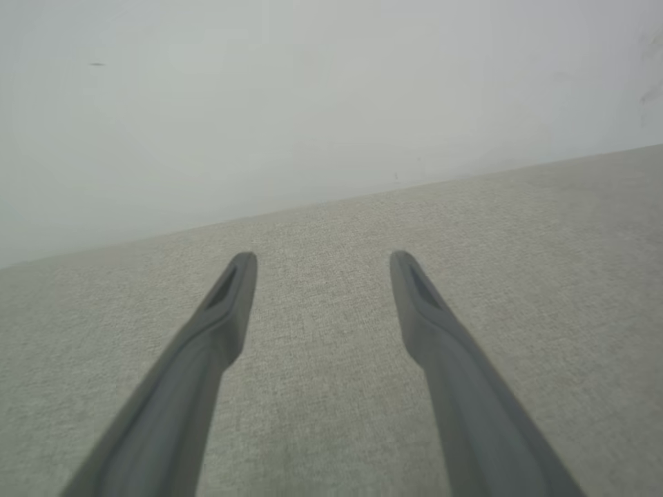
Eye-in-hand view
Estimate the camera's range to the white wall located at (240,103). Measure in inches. 17.4 inches
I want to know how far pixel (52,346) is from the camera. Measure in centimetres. 21.7 centimetres
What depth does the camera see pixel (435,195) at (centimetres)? 34.5 centimetres
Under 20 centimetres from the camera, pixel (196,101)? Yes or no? No
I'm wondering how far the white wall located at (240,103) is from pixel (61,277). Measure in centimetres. 28.9 centimetres
